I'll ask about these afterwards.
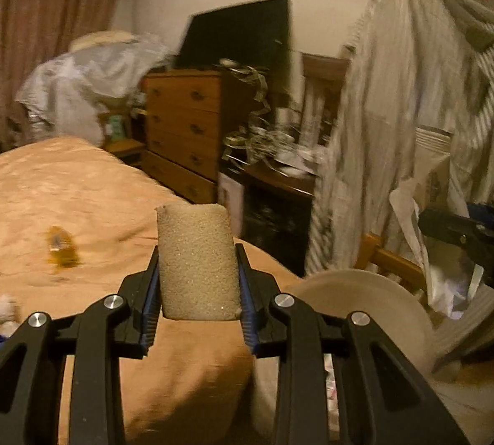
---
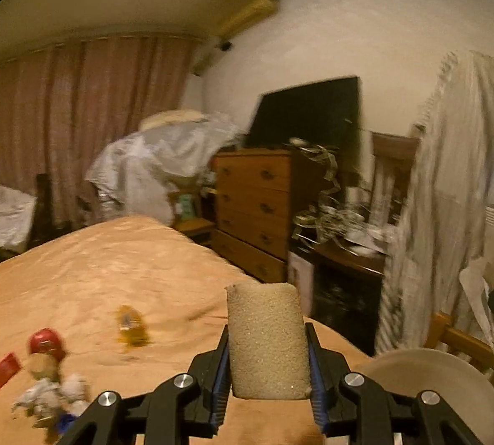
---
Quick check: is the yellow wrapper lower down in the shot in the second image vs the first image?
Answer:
yes
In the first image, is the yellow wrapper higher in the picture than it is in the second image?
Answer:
yes
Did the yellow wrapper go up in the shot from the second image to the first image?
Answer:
yes
